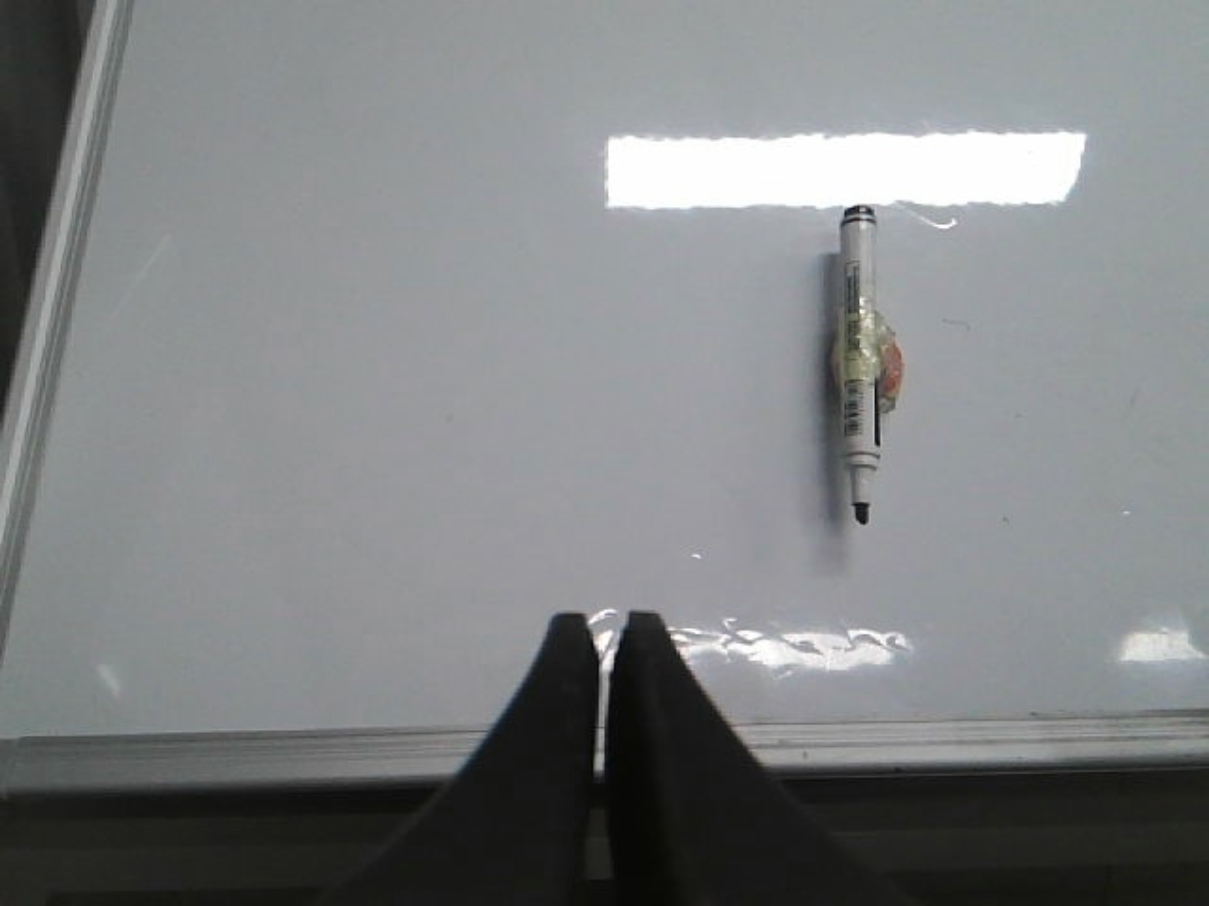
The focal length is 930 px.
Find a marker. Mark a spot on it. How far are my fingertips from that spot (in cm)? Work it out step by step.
Where the fingertips would meet: pixel (601, 680), depth ≈ 11.6 cm
Marker: pixel (858, 312), depth ≈ 38.0 cm
Ahead = object depth − fingertip depth = 38.0 − 11.6 = 26.4 cm
Right of the fingertips ≈ 10.4 cm
Down from the fingertips ≈ -7.5 cm
Distance = √(ahead² + right² + down²) = √(26.4² + 10.4² + (-7.5)²) = 29.3 cm
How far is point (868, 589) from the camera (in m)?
0.371
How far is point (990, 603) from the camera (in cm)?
37.4
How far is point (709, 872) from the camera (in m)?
0.065
